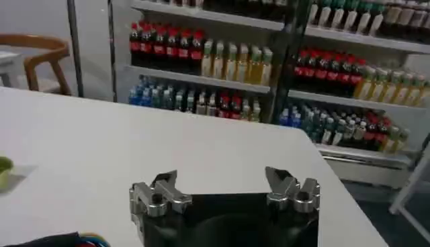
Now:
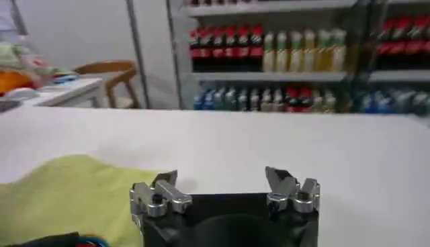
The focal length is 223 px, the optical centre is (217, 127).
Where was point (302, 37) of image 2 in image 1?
[237, 49]
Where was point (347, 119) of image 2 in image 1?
[254, 126]
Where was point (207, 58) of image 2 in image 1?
[148, 53]
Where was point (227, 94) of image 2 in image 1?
[164, 92]
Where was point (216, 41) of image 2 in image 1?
[158, 38]
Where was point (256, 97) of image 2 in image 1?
[192, 98]
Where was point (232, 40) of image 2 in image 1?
[174, 40]
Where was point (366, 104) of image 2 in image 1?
[284, 116]
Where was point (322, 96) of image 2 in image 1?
[250, 105]
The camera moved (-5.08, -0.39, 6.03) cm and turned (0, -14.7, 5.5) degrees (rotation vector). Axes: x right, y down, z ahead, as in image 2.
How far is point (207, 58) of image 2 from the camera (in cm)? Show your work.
Match in image 1: (148, 53)
Lens distortion: small
Corrected for the turn = (148, 53) rotated by (0, 14.7, -5.5) degrees = (201, 60)
Shift in x = 201 - 207 = -6 px, too small to triangulate
Depth by eye: about 132.2 cm
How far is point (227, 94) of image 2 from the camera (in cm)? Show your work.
Match in image 1: (164, 92)
Lens distortion: small
Corrected for the turn = (164, 92) rotated by (0, 14.7, -5.5) degrees = (219, 95)
Shift in x = 219 - 227 = -8 px, too small to triangulate
Depth by eye: about 138.1 cm
